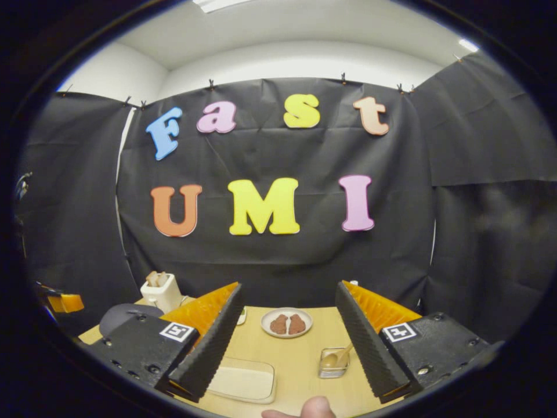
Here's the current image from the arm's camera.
distance from camera to the spot at x=436, y=252?
[A] 0.686 meters [B] 1.171 meters [C] 2.000 meters

A

How much distance lies between the spot at x=269, y=268 and the spot at x=250, y=222, point to point?
[A] 0.272 meters [B] 0.183 meters

A

Measure how far the spot at x=305, y=251 and the spot at x=227, y=229 are from each other.
[A] 1.368 meters [B] 0.739 meters [C] 0.399 meters [D] 2.531 meters

C

Camera-to-spot at x=250, y=222 range?
[A] 0.330 meters [B] 0.542 meters [C] 0.889 meters

C

